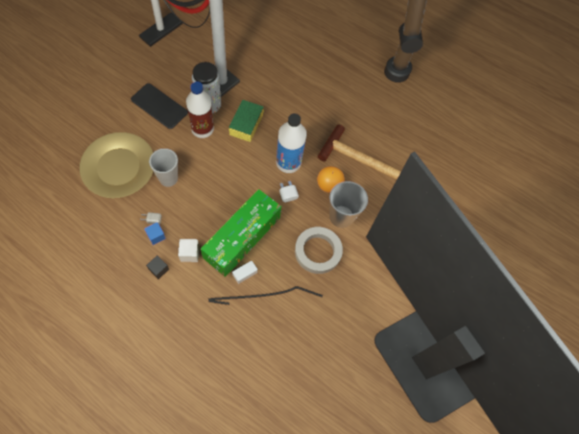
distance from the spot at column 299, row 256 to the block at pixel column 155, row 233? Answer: 0.35 metres.
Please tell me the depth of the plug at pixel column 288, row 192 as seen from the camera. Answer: 1.35 metres.
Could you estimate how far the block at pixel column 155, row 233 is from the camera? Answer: 1.27 metres.
